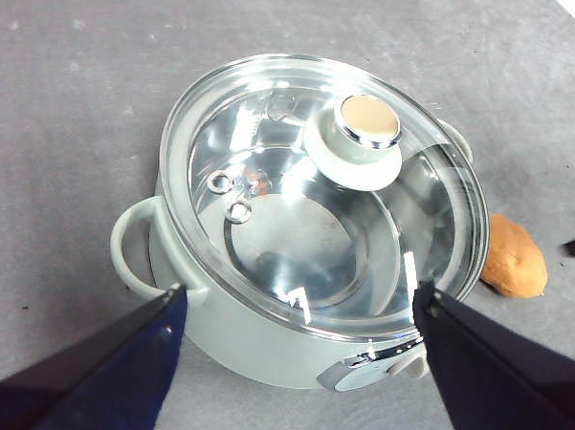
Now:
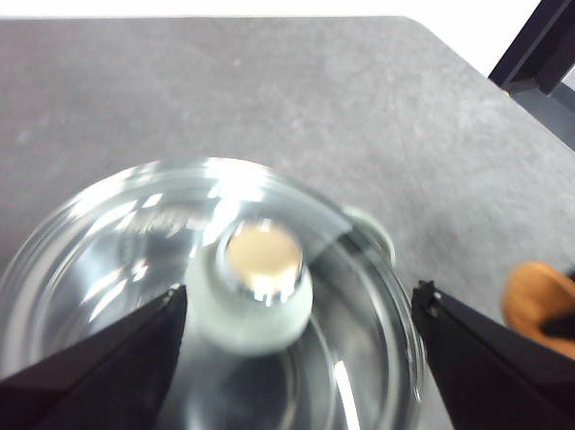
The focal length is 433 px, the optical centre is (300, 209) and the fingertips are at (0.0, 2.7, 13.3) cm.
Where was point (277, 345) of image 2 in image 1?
[368, 185]
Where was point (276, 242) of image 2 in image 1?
[380, 111]
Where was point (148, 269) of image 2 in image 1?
[265, 150]
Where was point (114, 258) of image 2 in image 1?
[249, 123]
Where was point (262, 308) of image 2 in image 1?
[361, 159]
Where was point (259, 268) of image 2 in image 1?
[364, 127]
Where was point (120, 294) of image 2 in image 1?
[247, 159]
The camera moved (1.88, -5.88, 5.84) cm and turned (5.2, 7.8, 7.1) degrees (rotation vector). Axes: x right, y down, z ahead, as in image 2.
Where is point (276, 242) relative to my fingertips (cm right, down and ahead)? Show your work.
In image 1: (380, 111)
Lens distortion: small
With the camera's turn undone = (380, 111) rotated by (-5.2, -7.8, -7.1) degrees = (310, 147)
Disparity in y = 147 - 242 = -95 px
Pixels from centre = 147 - 209 = -62 px
Depth = (focal length * move down - pixels from centre * move ahead) / disparity = (433 * (-5.88) - (-62) * 5.84) / (-95) = (-2546.04 - (-362.08)) / (-95) = -2183.96 / (-95) = 23.0 cm
Right of the camera = (x - centre x) * depth / focal length = (276 - 300) * 23.0 / 433 = -1.3 cm
Down from the camera = (y - centre y) * depth / focal length = (242 - 209) * 23.0 / 433 = 1.8 cm
Offset = (right, down, depth) - fingertips = (-1.3, 1.8, 23.0) - (0.0, 2.7, 13.3) = (-1.3, -0.9, 9.7) cm
Between the fingers? no
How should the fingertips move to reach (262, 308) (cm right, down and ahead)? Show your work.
In image 1: (361, 159)
Lens distortion: small
With the camera's turn undone = (361, 159) rotated by (-5.2, -7.8, -7.1) degrees = (297, 195)
Disparity in y = 195 - 308 = -113 px
Pixels from centre = 195 - 209 = -14 px
Depth = (focal length * move down - pixels from centre * move ahead) / disparity = (433 * (-5.88) - (-14) * 5.84) / (-113) = (-2546.04 - (-81.76)) / (-113) = -2464.28 / (-113) = 21.8 cm
Right of the camera = (x - centre x) * depth / focal length = (262 - 300) * 21.8 / 433 = -1.9 cm
Down from the camera = (y - centre y) * depth / focal length = (308 - 209) * 21.8 / 433 = 5.0 cm
Offset = (right, down, depth) - fingertips = (-1.9, 5.0, 21.8) - (0.0, 2.7, 13.3) = (-1.9, 2.3, 8.5) cm
Between the fingers? no
